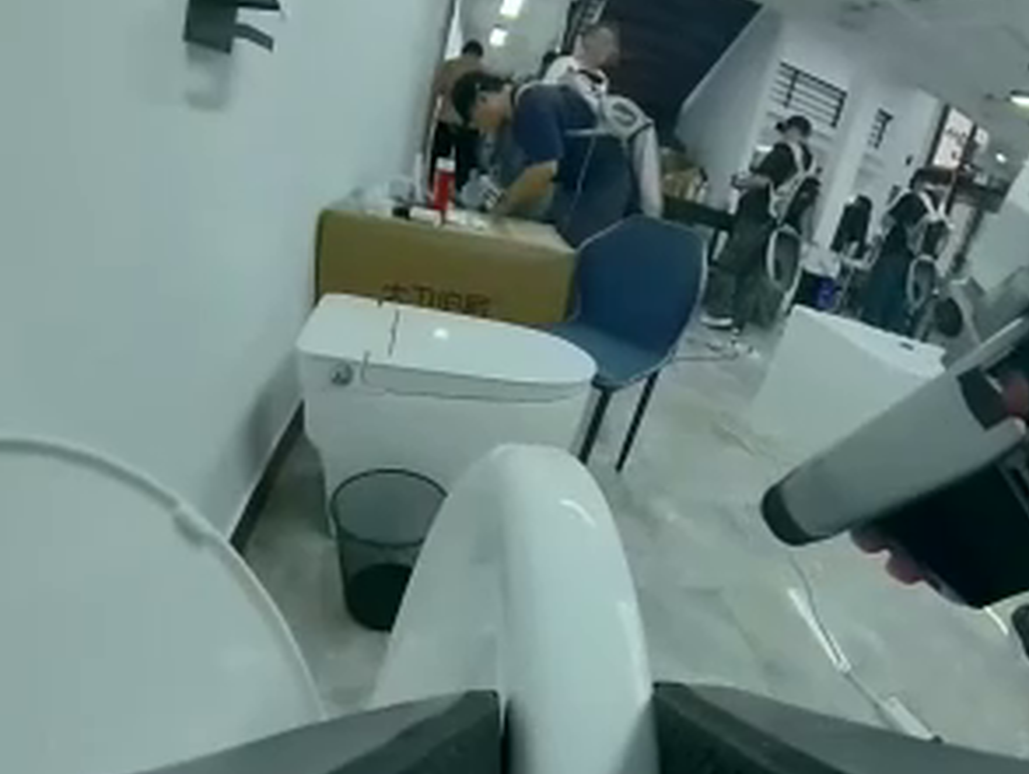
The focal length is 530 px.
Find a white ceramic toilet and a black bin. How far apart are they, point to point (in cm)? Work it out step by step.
White ceramic toilet: pixel (407, 387), depth ~ 101.9 cm
Black bin: pixel (383, 513), depth ~ 109.7 cm
Gap in the image plane ~ 27.6 cm
Depth gap = 109.7 - 101.9 = 7.8 cm
Distance = sqrt(gap in the image plane**2 + depth gap**2) = sqrt(27.6**2 + 7.8**2) = 28.7 cm
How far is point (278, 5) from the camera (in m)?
0.569
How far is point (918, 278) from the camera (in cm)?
351.4
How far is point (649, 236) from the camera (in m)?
1.579
